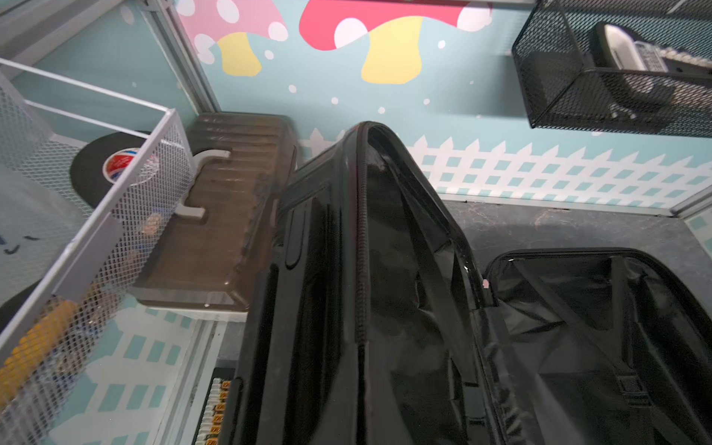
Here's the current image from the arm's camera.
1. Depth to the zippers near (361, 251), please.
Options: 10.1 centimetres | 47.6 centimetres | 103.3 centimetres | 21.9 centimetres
10.1 centimetres
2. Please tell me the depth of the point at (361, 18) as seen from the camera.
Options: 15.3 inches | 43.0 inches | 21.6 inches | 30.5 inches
15.3 inches
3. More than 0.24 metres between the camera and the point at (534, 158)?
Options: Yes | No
Yes
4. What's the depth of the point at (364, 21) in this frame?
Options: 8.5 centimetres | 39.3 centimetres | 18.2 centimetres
39.3 centimetres
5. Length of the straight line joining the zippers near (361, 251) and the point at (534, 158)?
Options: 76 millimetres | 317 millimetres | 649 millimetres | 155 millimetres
649 millimetres
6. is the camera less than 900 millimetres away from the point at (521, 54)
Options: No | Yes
Yes
